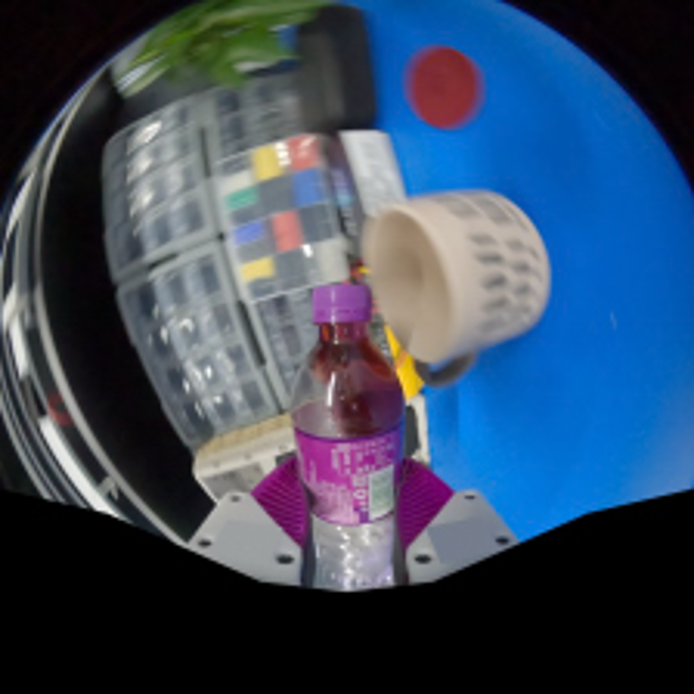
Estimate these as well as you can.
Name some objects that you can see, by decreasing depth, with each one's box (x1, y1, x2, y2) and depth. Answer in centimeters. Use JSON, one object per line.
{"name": "clear plastic organizer box", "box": [118, 242, 279, 449], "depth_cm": 32.9}
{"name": "beige plastic part", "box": [192, 415, 294, 502], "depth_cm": 31.1}
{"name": "beige mug", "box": [362, 192, 551, 384], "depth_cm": 10.9}

